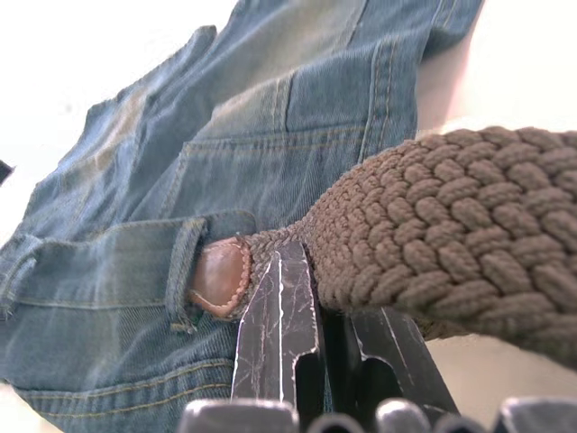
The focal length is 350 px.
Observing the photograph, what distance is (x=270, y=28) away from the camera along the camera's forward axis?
1.028 ft

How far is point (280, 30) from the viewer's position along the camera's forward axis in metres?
0.300

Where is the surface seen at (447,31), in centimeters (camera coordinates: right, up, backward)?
(7.6, 8.7, -16.9)

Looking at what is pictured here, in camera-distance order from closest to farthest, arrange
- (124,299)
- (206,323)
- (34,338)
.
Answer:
(206,323), (124,299), (34,338)

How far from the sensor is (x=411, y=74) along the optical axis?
15.7 centimetres

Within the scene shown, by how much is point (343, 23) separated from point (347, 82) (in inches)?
3.75

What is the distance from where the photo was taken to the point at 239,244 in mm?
136

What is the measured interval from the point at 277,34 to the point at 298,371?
301 millimetres

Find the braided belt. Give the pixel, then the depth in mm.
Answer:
(433, 226), 56 mm

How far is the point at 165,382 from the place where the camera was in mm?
132

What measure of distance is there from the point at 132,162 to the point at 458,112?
0.277m

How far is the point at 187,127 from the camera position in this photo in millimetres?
300

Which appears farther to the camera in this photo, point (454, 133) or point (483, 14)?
point (483, 14)

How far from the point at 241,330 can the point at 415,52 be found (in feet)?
0.495

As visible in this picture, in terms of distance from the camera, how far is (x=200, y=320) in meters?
0.143

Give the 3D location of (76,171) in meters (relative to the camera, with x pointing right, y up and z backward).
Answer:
(-0.259, 0.050, -0.428)

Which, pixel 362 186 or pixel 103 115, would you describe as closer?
pixel 362 186

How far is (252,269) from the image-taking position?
12.5cm
